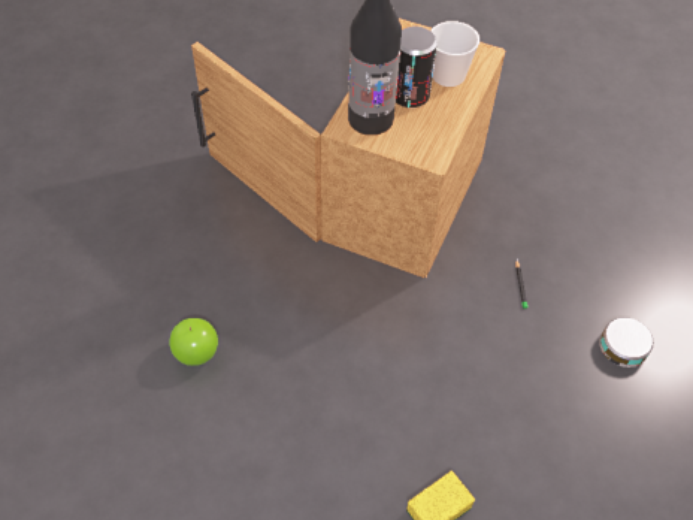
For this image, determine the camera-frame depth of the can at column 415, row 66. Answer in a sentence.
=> Along the camera's viewing axis, the can at column 415, row 66 is 4.4 feet out.
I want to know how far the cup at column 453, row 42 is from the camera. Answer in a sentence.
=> Measured from the camera, the cup at column 453, row 42 is 4.8 feet away.
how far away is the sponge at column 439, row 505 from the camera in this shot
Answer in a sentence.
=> The depth at the sponge at column 439, row 505 is 4.2 feet.
